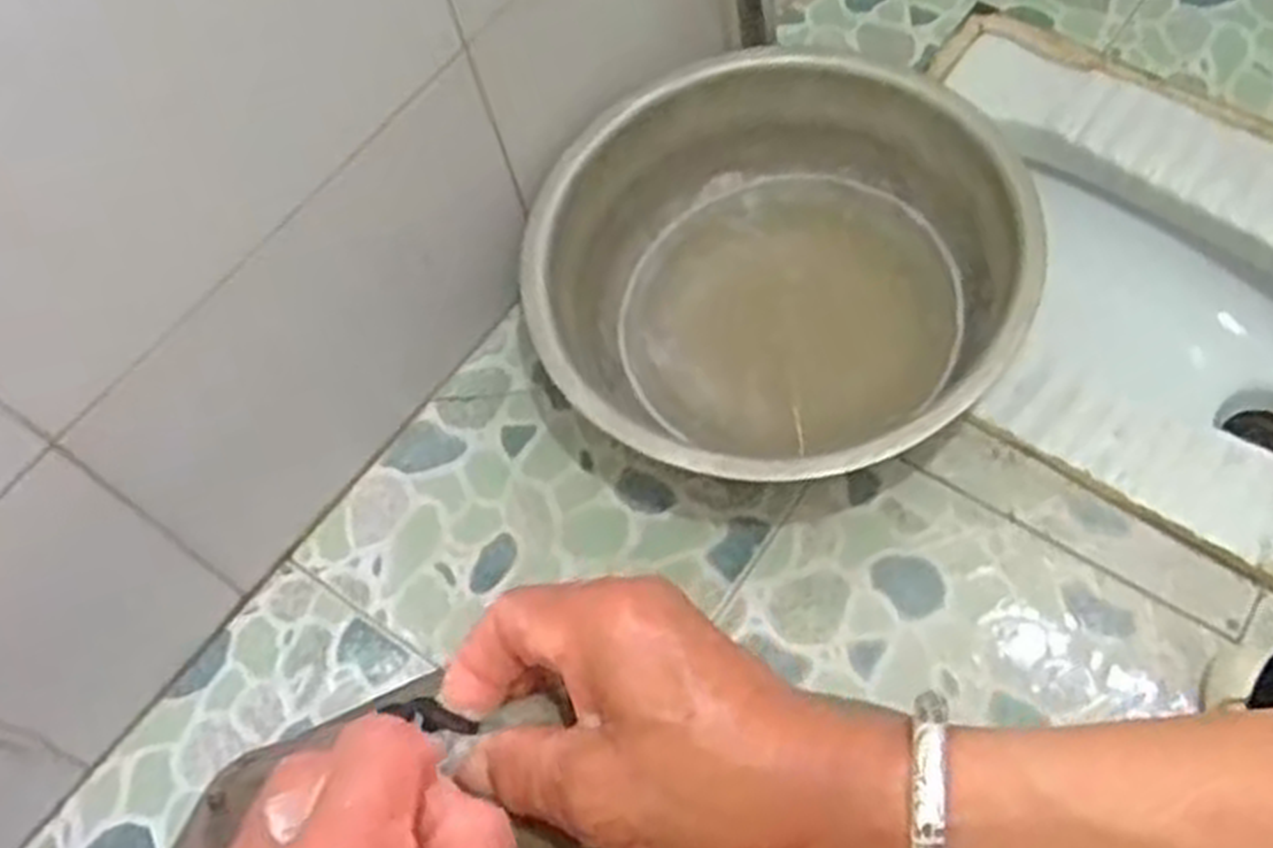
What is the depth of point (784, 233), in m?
0.796
